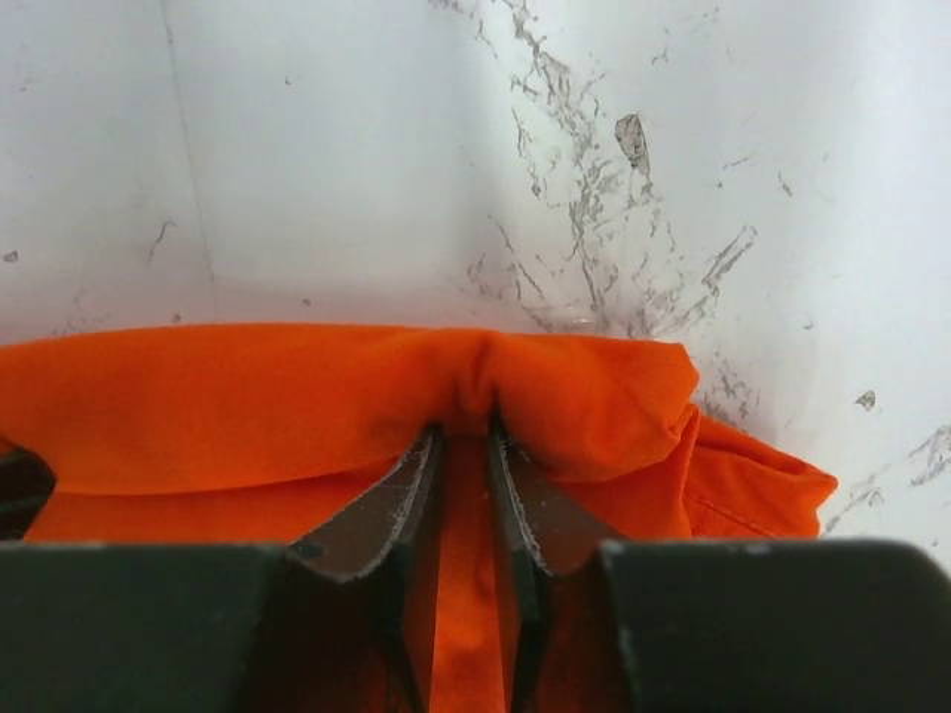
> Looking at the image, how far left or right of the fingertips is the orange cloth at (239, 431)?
left by 5.1 centimetres
